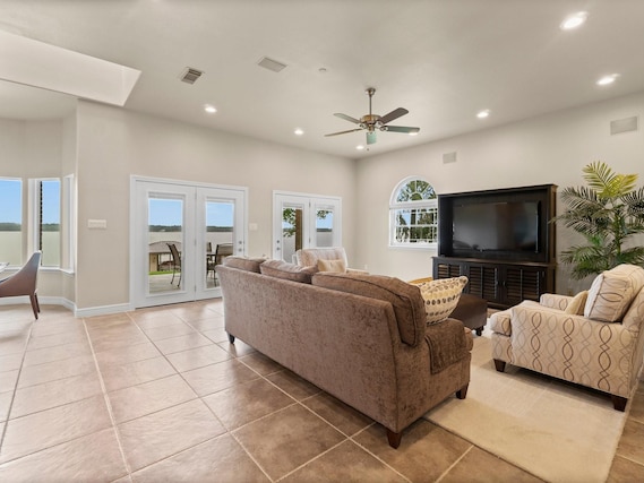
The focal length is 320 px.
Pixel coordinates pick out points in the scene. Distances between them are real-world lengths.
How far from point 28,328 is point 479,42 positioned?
6070 millimetres

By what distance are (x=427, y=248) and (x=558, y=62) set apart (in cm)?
377

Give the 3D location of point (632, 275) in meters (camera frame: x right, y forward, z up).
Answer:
(2.28, 2.26, -0.25)

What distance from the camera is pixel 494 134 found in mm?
5436

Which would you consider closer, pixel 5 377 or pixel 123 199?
pixel 5 377

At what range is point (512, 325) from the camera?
2.61 metres

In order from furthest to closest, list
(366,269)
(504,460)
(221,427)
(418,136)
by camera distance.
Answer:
(366,269)
(418,136)
(221,427)
(504,460)

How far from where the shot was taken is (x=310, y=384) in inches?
102

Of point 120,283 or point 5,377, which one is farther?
point 120,283

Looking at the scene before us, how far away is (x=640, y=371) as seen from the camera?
2656 mm

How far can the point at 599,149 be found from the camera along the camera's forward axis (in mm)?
4349

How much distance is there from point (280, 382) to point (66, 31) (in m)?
3.72

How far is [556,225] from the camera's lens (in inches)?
184

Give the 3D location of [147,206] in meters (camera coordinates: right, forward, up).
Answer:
(-2.75, 5.22, 0.56)

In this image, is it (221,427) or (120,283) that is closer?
(221,427)

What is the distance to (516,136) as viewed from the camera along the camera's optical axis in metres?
5.17

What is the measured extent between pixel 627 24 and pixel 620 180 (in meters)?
1.75

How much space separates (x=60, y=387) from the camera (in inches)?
102

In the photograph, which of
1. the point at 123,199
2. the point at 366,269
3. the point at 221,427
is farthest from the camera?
the point at 366,269

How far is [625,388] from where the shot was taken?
2.05 metres

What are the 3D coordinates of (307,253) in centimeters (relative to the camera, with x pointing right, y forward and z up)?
(-24, 543, -21)

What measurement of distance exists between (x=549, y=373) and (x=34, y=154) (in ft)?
25.4

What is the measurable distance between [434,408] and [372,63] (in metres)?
3.36
